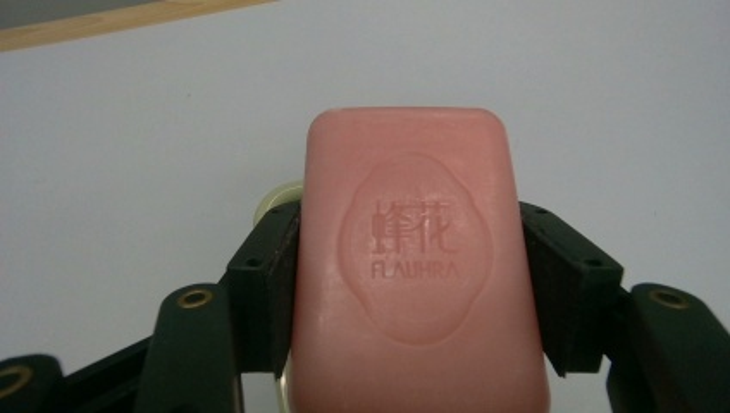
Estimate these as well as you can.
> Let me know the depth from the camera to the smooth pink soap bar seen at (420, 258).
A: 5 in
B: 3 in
B
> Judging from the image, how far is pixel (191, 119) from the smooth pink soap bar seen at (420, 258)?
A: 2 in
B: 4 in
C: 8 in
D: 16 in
C
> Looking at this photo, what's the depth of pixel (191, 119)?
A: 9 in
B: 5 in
A
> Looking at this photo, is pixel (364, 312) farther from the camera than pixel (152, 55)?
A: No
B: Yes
A
